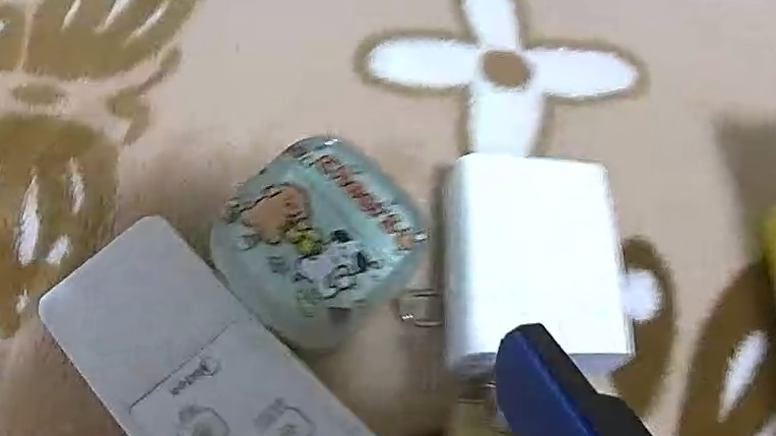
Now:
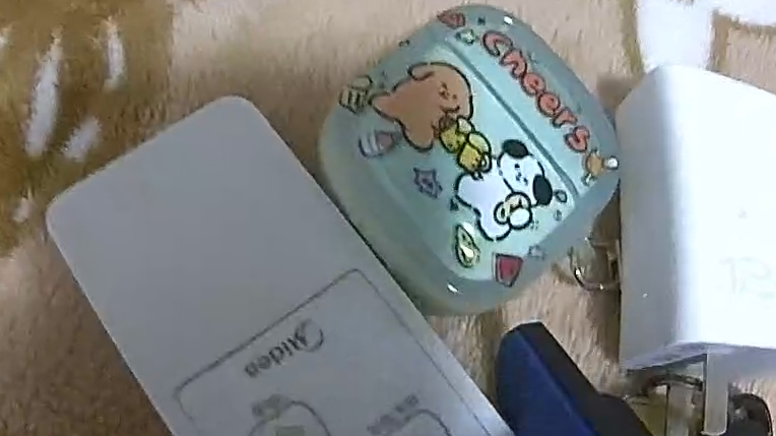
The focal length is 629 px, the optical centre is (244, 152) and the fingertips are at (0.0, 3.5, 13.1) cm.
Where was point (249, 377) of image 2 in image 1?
[174, 395]
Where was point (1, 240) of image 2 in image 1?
[7, 325]
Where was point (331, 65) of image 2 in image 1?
[224, 185]
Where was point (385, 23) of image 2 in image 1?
[263, 150]
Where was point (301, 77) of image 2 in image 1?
[203, 196]
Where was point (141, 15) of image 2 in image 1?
[94, 155]
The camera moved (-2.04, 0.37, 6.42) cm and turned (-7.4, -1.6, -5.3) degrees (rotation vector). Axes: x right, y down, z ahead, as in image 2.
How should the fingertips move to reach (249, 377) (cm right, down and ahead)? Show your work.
In image 1: (174, 395)
Lens distortion: too large to triangulate
Estimated depth ~ 10.4 cm
Right of the camera ~ 0.1 cm
Down from the camera ~ 3.9 cm
From the fingertips = (right, down, depth) - fingertips = (0.1, 3.9, 10.4) - (0.0, 3.5, 13.1) = (0.1, 0.4, -2.7) cm
Between the fingers? maybe
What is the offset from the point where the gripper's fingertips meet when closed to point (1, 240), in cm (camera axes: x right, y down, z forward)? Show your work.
In image 1: (7, 325)
Lens distortion: too large to triangulate
Estimated depth ~ 14.7 cm
Right of the camera ~ -6.0 cm
Down from the camera ~ 2.2 cm
From the fingertips = (right, down, depth) - fingertips = (-6.0, 2.2, 14.7) - (0.0, 3.5, 13.1) = (-6.0, -1.3, 1.6) cm
Between the fingers? no
